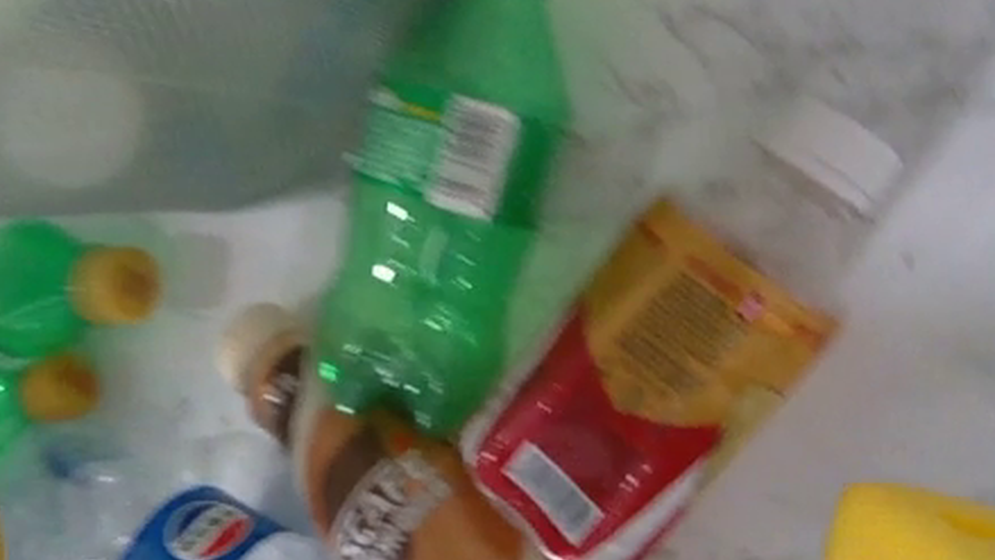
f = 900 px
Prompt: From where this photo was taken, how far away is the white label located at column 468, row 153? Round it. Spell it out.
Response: Twenty-five centimetres.

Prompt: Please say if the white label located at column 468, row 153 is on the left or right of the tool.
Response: Right.

